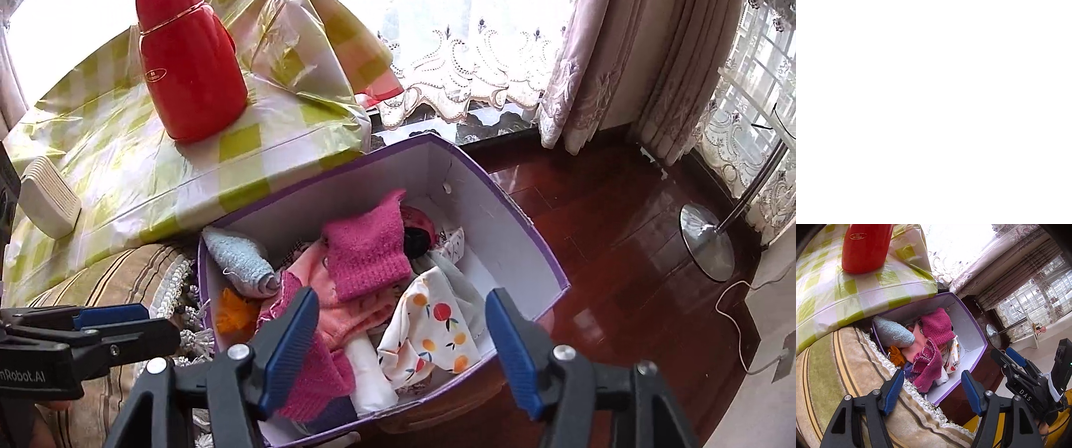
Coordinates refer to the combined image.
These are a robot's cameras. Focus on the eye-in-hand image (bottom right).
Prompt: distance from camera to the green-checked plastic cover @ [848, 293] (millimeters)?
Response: Around 158 millimeters

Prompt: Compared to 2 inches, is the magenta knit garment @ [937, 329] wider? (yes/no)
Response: Yes

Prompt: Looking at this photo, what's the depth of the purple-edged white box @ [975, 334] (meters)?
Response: Around 0.388 meters

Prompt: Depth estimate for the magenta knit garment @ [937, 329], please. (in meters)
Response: Around 0.296 meters

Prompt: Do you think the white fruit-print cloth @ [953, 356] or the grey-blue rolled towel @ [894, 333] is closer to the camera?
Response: The grey-blue rolled towel

